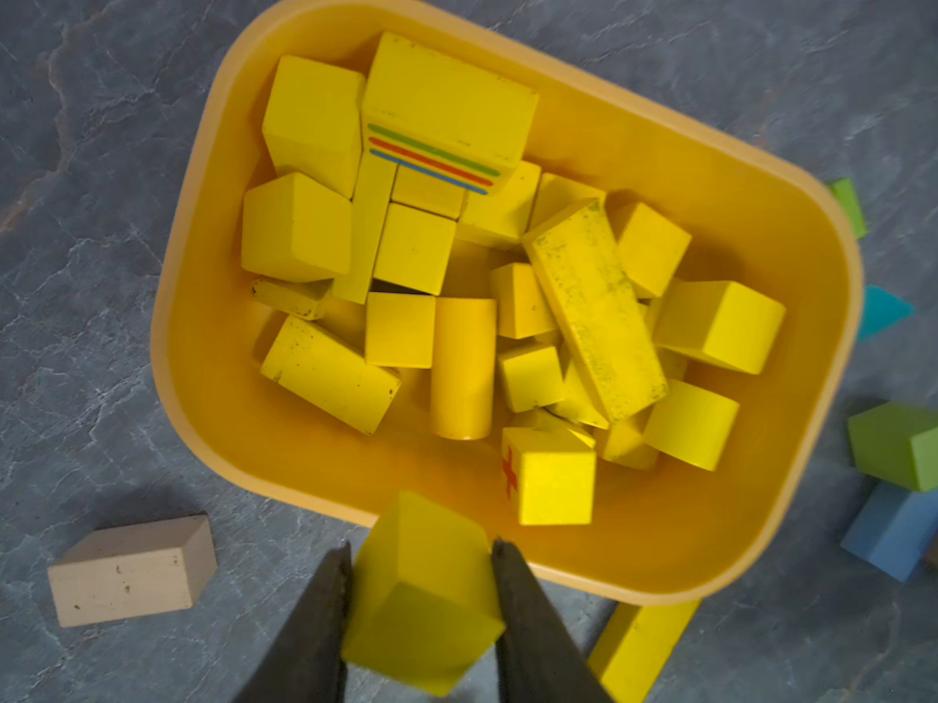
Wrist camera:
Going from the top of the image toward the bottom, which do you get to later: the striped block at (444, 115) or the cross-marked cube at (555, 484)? the cross-marked cube
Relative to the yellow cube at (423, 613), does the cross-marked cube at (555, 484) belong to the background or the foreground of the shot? the background
